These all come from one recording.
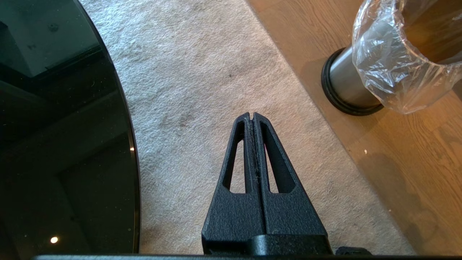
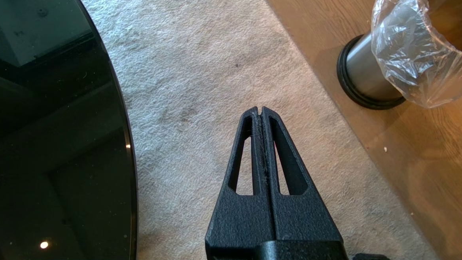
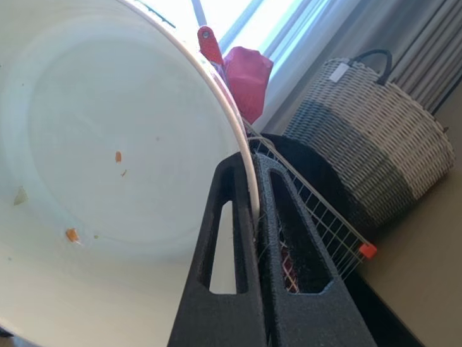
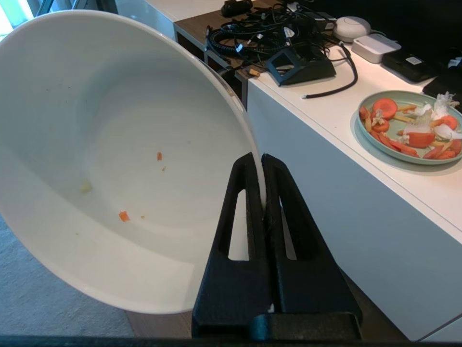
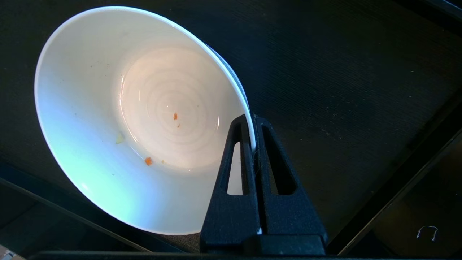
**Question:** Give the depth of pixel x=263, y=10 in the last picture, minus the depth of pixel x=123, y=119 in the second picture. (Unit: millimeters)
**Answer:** -118 mm

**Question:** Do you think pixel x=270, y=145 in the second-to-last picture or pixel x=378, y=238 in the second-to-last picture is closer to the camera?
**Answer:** pixel x=378, y=238 in the second-to-last picture

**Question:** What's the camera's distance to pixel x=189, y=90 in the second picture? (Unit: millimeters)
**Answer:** 731 mm

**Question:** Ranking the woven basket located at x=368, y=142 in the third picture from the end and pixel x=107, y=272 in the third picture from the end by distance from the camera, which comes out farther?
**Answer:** the woven basket located at x=368, y=142 in the third picture from the end

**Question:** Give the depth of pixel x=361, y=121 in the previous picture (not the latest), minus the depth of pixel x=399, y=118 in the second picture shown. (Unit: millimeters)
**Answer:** -155 mm

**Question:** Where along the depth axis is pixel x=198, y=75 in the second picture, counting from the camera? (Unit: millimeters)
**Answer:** 741 mm

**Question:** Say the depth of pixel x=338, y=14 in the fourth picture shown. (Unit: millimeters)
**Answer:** 899 mm

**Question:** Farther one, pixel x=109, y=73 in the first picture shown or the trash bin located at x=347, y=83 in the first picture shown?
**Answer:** the trash bin located at x=347, y=83 in the first picture shown

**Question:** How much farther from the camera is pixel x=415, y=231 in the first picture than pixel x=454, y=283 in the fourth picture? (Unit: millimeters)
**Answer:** 227 mm

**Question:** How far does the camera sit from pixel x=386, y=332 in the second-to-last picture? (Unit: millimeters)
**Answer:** 718 mm

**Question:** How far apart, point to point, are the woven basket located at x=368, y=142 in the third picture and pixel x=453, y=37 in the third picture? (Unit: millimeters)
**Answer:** 485 mm

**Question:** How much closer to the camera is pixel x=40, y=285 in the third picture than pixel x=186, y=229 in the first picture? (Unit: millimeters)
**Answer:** 485 mm

